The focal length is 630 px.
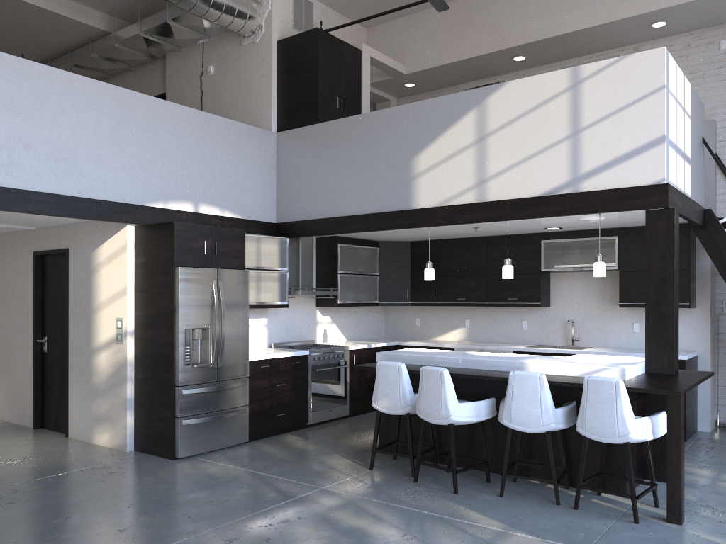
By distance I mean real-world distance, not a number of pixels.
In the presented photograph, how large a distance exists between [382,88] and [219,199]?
3.68 meters

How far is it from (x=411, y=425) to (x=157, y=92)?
6423 mm

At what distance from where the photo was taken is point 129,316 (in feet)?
19.9

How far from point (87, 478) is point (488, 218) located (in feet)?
13.7

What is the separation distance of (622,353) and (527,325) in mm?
1526

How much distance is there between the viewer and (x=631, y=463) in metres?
4.14

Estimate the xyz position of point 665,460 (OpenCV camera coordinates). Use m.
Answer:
(2.40, 1.42, 5.00)

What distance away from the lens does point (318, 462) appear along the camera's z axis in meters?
5.61

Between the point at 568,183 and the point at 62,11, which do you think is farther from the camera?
the point at 62,11

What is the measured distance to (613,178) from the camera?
208 inches

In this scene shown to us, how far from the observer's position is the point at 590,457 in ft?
15.7

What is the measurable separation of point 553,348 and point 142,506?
4.80 m

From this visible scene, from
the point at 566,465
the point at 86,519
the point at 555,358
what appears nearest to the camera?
the point at 86,519

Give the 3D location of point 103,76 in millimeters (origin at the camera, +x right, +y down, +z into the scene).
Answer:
(-4059, -3212, 9847)

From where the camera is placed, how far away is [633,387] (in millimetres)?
4245

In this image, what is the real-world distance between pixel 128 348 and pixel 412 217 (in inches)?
121

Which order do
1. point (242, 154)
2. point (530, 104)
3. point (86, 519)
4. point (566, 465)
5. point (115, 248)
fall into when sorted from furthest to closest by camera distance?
1. point (242, 154)
2. point (115, 248)
3. point (530, 104)
4. point (566, 465)
5. point (86, 519)

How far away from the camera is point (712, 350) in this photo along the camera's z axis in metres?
7.03

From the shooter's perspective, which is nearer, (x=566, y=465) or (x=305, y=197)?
(x=566, y=465)

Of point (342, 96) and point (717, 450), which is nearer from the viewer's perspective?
point (717, 450)

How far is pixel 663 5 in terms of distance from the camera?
22.4 ft

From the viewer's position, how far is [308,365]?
23.4 ft

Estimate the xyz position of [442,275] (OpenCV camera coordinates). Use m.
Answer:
(1.08, -0.09, 8.53)
